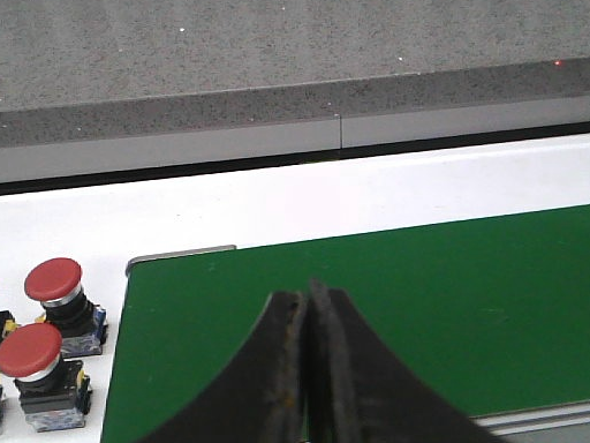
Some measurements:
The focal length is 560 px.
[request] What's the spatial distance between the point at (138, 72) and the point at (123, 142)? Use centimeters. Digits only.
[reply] 7.2
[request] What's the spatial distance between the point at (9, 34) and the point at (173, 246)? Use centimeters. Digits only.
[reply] 35.3
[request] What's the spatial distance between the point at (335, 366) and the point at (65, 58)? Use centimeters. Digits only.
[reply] 60.2
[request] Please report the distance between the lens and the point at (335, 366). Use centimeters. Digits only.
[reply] 8.7
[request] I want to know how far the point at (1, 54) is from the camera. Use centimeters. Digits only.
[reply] 61.5
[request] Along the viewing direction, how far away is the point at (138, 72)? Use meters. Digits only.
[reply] 0.566
